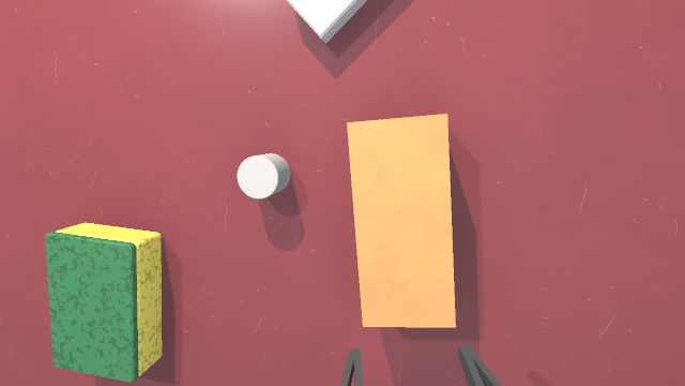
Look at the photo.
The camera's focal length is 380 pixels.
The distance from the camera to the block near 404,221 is 201 mm.
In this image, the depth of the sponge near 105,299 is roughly 257 mm.
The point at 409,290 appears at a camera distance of 207 mm.
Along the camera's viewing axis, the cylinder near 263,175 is 231 mm out.
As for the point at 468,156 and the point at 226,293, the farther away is the point at 226,293.
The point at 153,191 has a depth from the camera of 275 mm.
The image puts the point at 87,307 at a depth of 261 mm.
